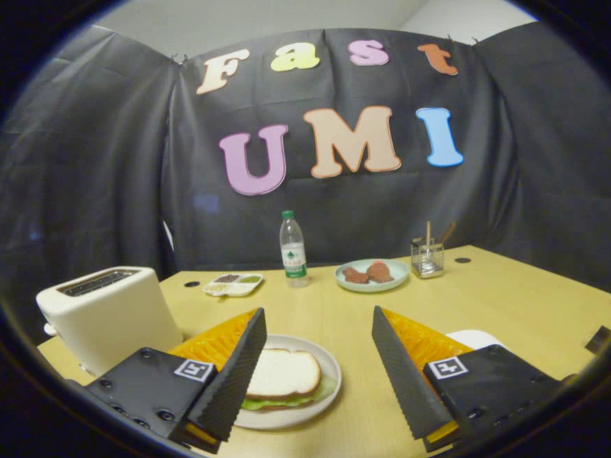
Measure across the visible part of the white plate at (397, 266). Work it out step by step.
True size ≈ 20.9 cm
Opposite edges: (334, 275), (408, 275)
Size in pixels = 408 - 334 = 74 px
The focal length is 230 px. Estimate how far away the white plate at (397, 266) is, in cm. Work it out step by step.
Distance from the camera = focal length · true size / size in pixels = 230 · 20.9 / 74 = 65.0 cm
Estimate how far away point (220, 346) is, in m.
0.091
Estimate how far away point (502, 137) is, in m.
0.781
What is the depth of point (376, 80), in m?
0.811
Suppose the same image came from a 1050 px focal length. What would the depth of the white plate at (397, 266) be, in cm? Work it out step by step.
Distance from the camera = focal length · true size / size in pixels = 1050 · 20.9 / 74 = 296.6 cm
